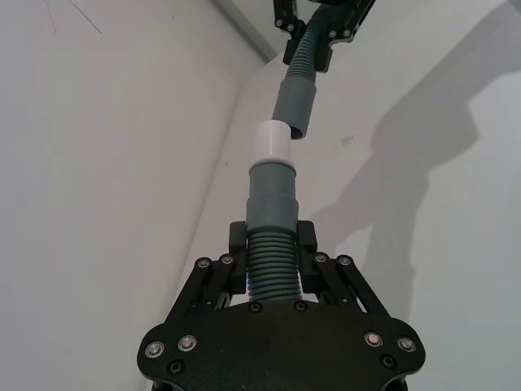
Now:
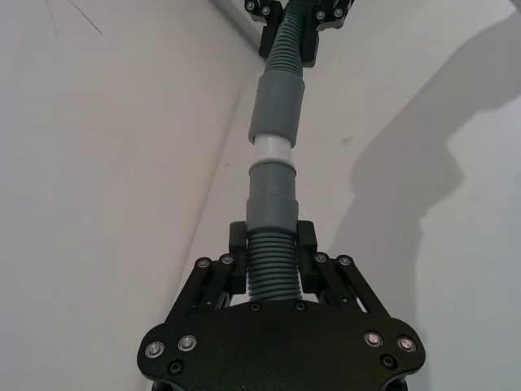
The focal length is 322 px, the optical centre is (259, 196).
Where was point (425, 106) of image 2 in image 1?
[423, 106]
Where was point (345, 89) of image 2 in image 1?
[344, 89]
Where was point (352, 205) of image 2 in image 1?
[350, 205]
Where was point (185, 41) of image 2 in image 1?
[184, 42]
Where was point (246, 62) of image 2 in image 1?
[245, 62]
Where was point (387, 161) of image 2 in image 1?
[385, 162]
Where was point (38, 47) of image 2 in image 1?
[38, 48]
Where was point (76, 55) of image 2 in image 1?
[76, 56]
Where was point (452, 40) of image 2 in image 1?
[450, 40]
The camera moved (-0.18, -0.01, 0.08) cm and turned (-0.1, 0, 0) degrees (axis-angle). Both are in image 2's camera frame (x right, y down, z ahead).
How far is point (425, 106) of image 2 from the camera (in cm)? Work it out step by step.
Match in image 1: (423, 106)
Lens distortion: small
Without the rotation = (423, 106) rotated by (0.1, 0, 0) degrees = (423, 105)
Parallax in x = 423 - 425 = -2 px, too small to triangulate
Depth: about 36.7 cm
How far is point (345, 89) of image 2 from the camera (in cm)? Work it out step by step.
Match in image 1: (344, 89)
Lens distortion: small
Without the rotation = (344, 89) rotated by (0.1, 0, 0) degrees = (344, 88)
Parallax in x = 344 - 345 = -1 px, too small to triangulate
Depth: about 50.3 cm
